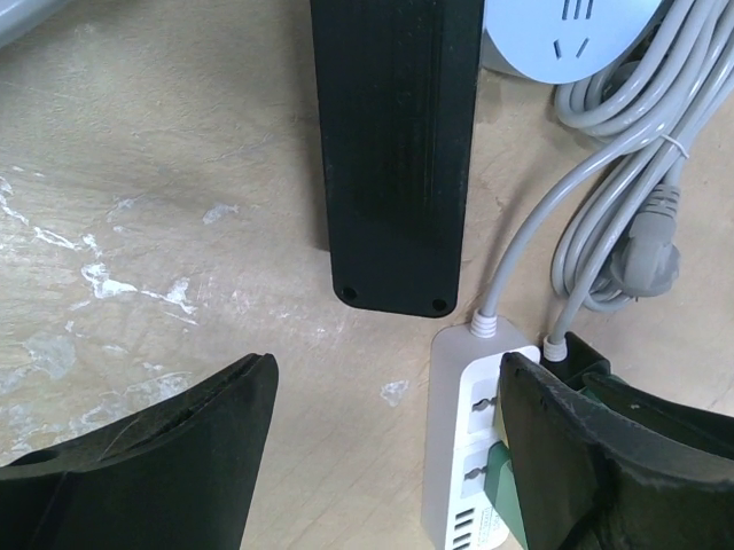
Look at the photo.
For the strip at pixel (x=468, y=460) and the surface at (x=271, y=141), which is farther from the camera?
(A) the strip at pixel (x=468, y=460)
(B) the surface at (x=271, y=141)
(A)
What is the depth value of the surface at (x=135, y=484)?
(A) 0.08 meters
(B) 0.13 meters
(A)
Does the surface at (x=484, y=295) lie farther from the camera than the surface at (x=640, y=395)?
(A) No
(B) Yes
(B)
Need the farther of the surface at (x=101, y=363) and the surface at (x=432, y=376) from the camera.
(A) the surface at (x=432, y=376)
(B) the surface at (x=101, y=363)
(A)
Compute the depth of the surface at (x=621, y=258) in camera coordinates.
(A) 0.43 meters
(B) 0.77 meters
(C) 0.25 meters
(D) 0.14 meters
(C)
